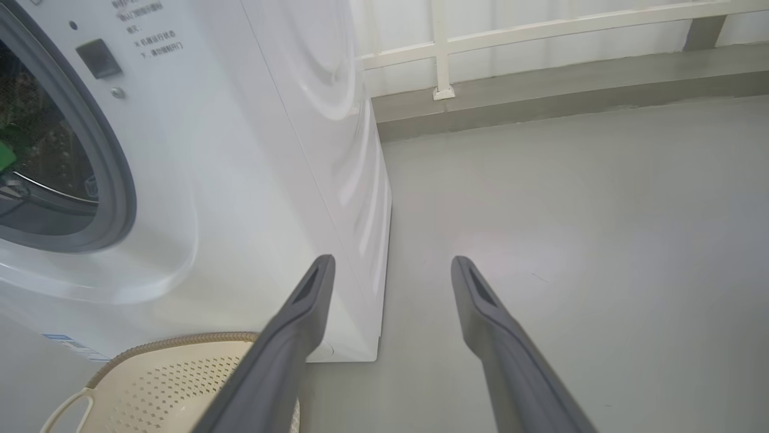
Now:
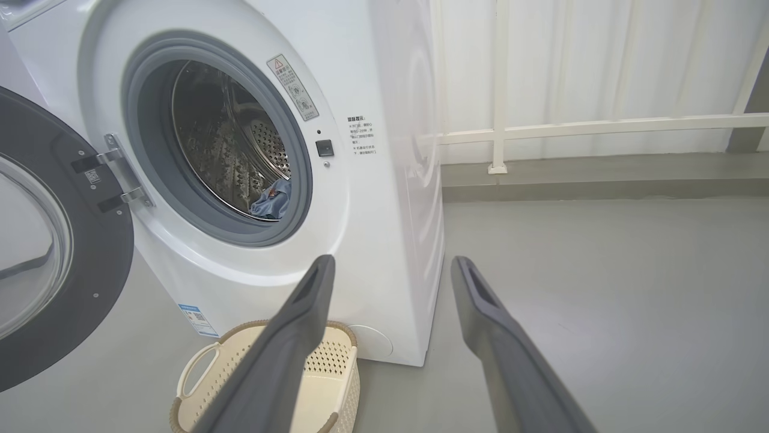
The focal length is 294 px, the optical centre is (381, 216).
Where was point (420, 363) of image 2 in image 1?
[372, 357]
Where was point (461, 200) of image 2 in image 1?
[405, 136]
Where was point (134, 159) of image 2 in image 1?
out of view
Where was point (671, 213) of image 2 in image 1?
[635, 122]
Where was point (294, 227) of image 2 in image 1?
[125, 215]
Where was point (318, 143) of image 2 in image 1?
[83, 51]
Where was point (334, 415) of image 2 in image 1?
out of view
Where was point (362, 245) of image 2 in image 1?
[235, 229]
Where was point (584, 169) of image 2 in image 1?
[539, 84]
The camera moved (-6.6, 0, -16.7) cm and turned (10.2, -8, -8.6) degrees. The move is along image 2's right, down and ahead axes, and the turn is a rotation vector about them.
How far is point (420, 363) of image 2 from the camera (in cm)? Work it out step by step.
Match in image 1: (372, 357)
Lens distortion: small
With the camera's turn undone = (372, 357) rotated by (-10.2, 8, 8.6) degrees = (387, 428)
Parallax in y = 428 - 363 = 65 px
Pixels from centre = 428 - 216 = 212 px
Depth = (focal length × move down - pixels from centre × move ahead) / parallax = (294 × 0 - 212 × (-16.7)) / 65 = (0 - (-3540.4)) / 65 = 3540.4 / 65 = 54.5 cm
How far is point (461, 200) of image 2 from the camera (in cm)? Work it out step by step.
Match in image 1: (405, 136)
Lens distortion: small
With the camera's turn undone = (405, 136) rotated by (-10.2, 8, 8.6) degrees = (453, 196)
Parallax in x = 453 - 461 = -8 px, too small to triangulate
Estimated depth ≈ 113.0 cm
